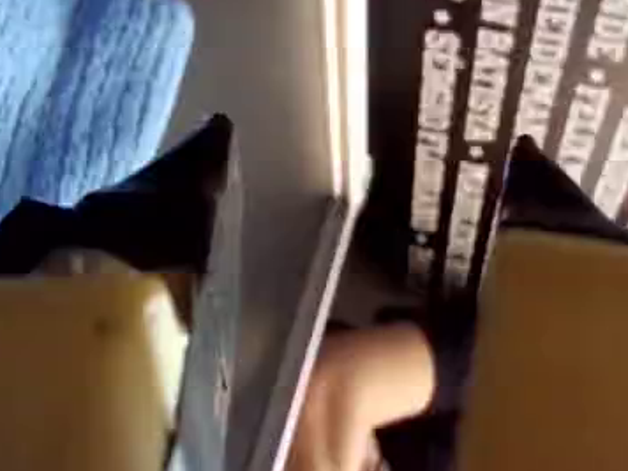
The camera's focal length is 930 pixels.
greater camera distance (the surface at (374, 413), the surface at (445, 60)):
the surface at (374, 413)
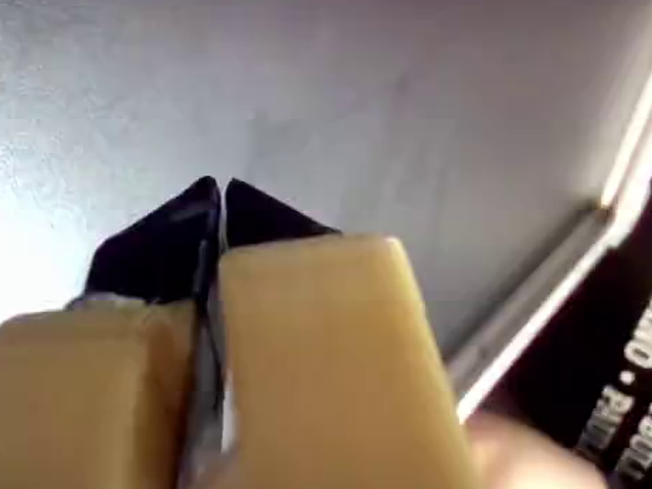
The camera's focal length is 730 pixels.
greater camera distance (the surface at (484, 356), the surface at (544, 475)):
the surface at (544, 475)
